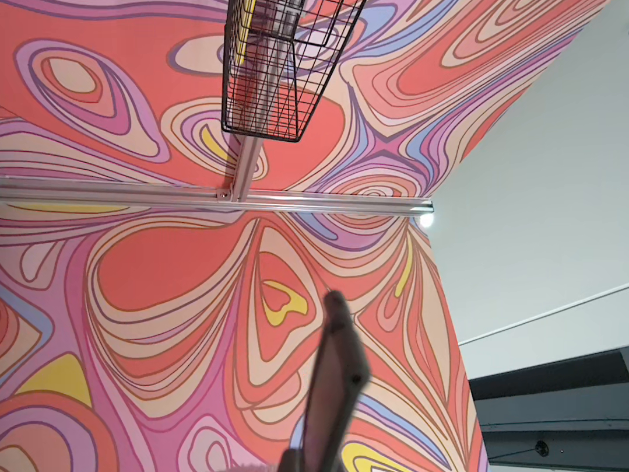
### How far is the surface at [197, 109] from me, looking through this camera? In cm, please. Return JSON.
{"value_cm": 64.8}

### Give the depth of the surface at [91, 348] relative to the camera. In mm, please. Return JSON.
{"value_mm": 659}

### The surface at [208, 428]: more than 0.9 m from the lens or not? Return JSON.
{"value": false}

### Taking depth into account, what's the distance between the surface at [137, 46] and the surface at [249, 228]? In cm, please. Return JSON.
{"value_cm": 40.2}

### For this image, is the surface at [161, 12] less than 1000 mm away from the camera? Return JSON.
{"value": true}

